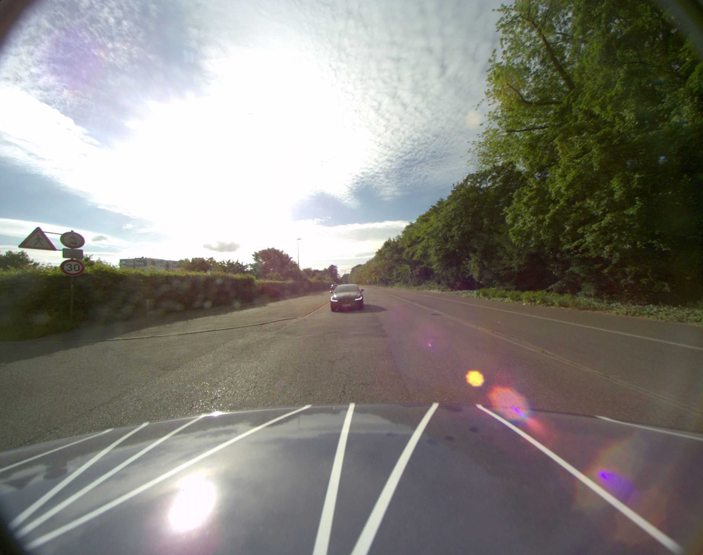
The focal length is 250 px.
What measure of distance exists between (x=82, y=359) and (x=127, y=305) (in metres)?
5.61

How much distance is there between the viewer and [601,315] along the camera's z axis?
908cm

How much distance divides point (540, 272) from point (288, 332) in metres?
17.5

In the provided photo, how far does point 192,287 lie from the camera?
14.4 metres

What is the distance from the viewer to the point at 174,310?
1316 cm

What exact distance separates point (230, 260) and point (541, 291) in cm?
4160

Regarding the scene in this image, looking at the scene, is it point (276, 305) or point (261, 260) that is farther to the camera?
point (261, 260)

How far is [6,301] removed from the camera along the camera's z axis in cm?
829

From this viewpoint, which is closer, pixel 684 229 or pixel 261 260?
pixel 684 229

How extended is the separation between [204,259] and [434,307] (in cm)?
5798

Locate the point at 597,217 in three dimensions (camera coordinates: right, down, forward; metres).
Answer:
(7.18, -1.85, 7.26)

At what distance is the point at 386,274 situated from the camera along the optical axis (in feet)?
237

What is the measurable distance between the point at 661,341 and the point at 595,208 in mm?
4505

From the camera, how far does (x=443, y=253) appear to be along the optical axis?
77.0 feet

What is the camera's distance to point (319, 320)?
1135cm

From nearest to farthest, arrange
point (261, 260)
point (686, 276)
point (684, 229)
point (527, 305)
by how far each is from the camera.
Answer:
point (684, 229) < point (686, 276) < point (527, 305) < point (261, 260)

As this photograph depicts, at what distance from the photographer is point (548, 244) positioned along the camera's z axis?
1085cm

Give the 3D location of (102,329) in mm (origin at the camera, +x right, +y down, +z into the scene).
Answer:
(-9486, 1861, 9369)

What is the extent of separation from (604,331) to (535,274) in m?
11.1

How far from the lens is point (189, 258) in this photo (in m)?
55.8

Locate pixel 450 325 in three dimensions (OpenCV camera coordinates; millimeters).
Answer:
(4114, 1896, 10455)

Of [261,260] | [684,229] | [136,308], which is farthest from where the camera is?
[261,260]

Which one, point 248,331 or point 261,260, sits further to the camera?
point 261,260
